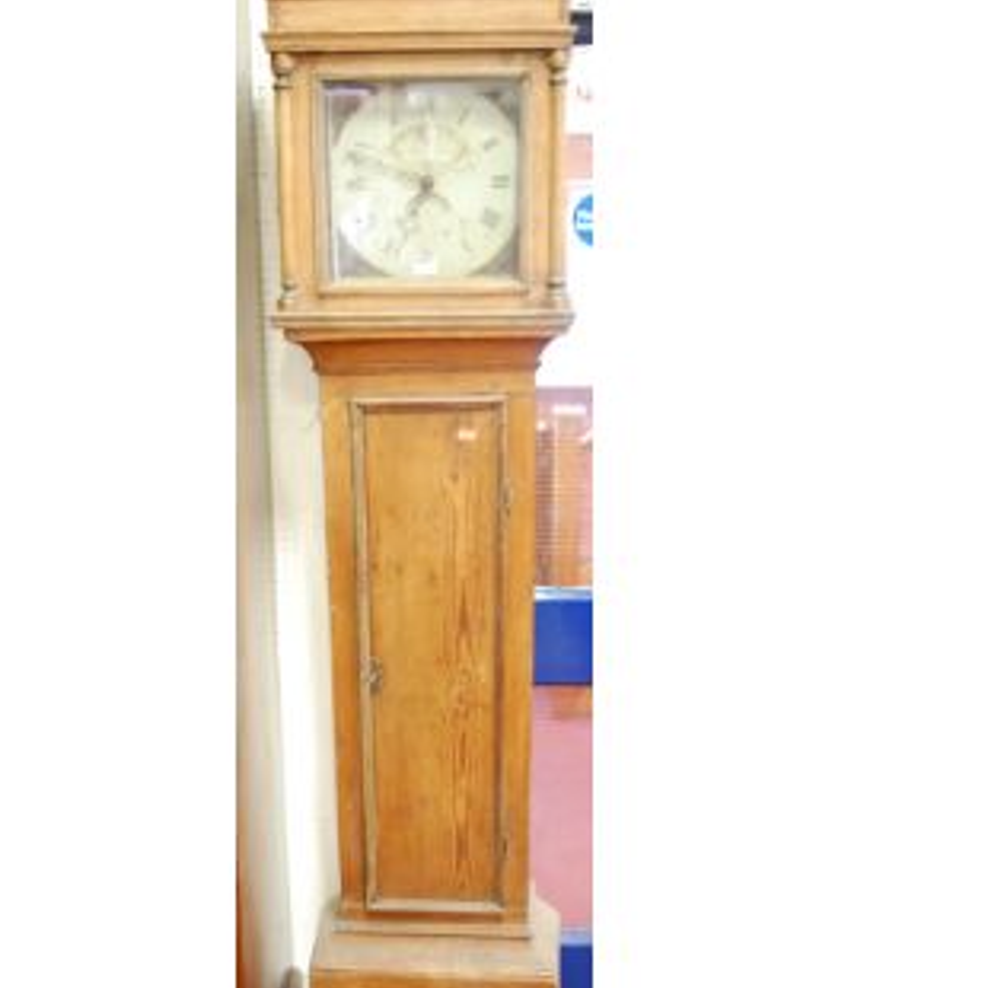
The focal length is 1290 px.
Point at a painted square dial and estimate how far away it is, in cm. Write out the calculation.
Position in the image: (422, 180)
Edges: (387, 275), (460, 81)
Apparent size = sqrt((460 - 387)**2 + (275 - 81)**2) = 207 px
Real size ~ 32.7 cm
Depth = focal length * real size / apparent size = 1290 * 32.7 / 207 = 203.8 cm
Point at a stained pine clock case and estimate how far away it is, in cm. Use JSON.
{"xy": [425, 514], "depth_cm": 212.4}
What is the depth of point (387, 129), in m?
2.025
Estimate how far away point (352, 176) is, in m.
2.037
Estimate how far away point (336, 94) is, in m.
2.009
